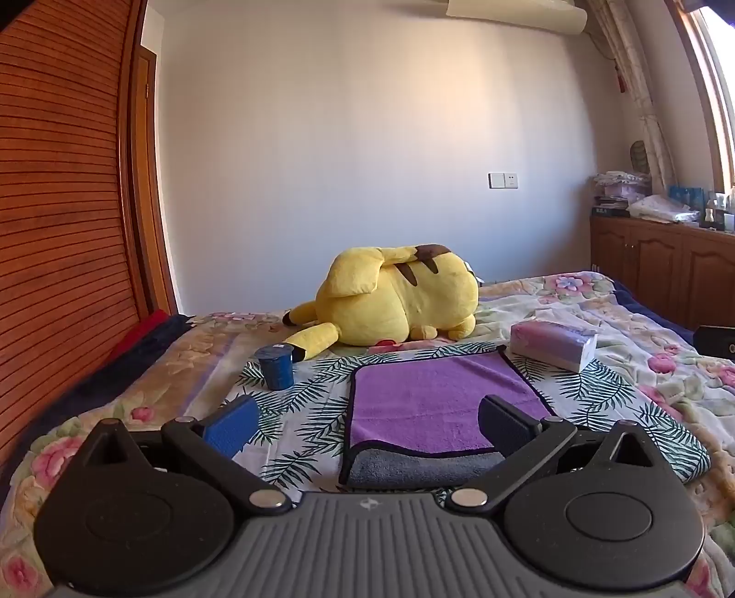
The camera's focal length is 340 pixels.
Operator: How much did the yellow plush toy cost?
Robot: The photo doesn't show what the plush toy cost, so I can't tell.
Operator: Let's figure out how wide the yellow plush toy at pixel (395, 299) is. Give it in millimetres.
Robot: 209 millimeters
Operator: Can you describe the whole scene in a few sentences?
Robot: A bed with a floral cover fills most of the view, with a leaf-print cloth, a purple towel, a blue cup, a tissue pack and a big yellow plush toy on it. Behind it is a plain pale wall, with a slatted reddish-brown wooden panel on the left and a wooden cabinet and window on the right. The dark arms of a gripper reach in from the bottom.
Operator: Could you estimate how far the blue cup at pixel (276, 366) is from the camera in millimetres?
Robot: 548 millimeters
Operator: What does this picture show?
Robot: It shows a gripper's view of a bedroom, with a yellow plush toy and several household items lying on a flowery bed.
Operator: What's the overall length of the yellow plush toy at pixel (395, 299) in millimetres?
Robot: 376 millimeters
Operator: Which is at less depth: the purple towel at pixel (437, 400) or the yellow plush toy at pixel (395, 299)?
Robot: The purple towel
